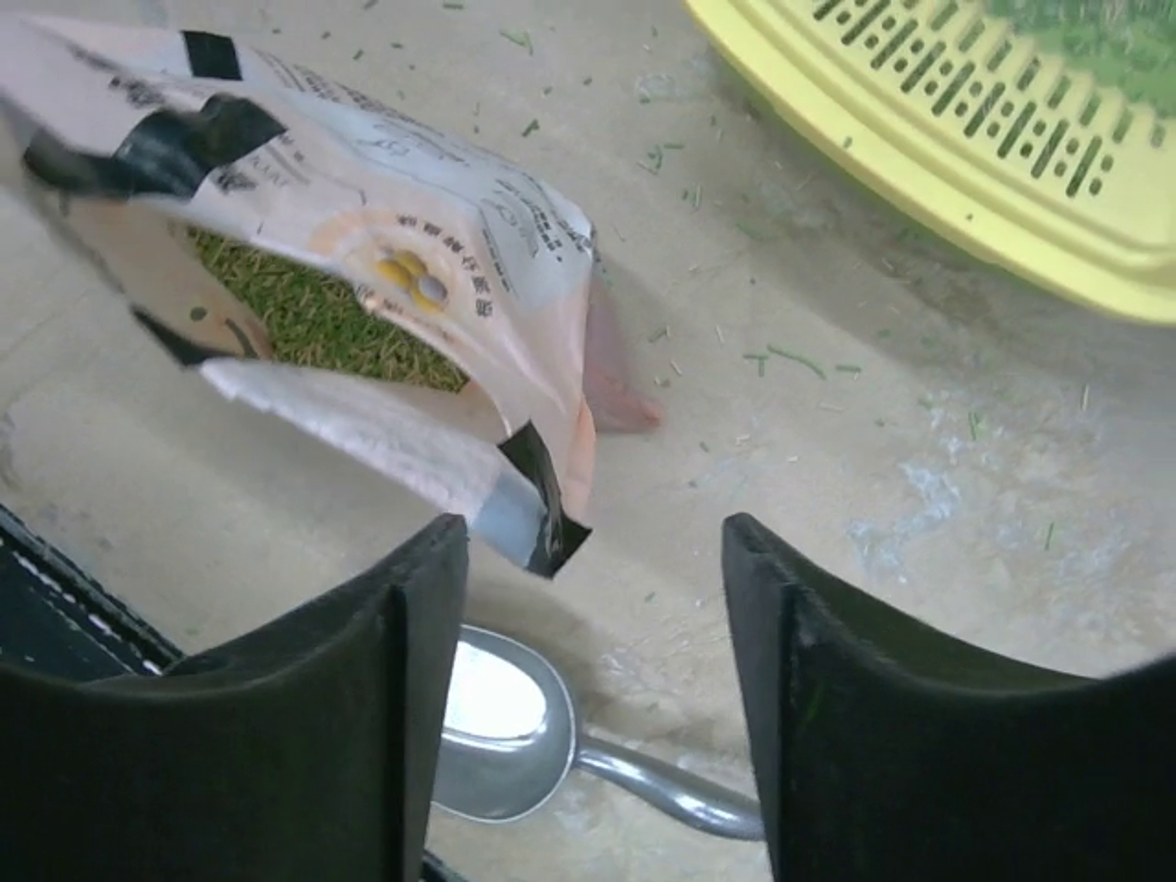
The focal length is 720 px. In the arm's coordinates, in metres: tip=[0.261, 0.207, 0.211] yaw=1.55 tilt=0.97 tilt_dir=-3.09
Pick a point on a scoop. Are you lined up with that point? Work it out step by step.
Scoop: pixel (511, 739)
Spot straight below the gripper: (642, 511)
Error right in the picture ≈ -0.064 m
Error up in the picture ≈ -0.110 m
Picture right, in the arm's axes = (cos(yaw), sin(yaw)) = (cos(1.55), sin(1.55)) = (0.021, 1.000)
Picture up, in the arm's axes = (-sin(yaw), cos(yaw)) = (-1.000, 0.021)
Move = error right × picture right + error up × picture up = -0.064 × (0.021, 1.000) + (-0.110) × (-1.000, 0.021) = (0.109, -0.066) m
Goal = tip + move = (0.261, 0.207) + (0.109, -0.066) = (0.370, 0.141) m
Length of the move = √(0.109² + (-0.066)²) = 0.127 m
Lined up (within 0.02 m)? 0.127 ≥ 0.02, so no
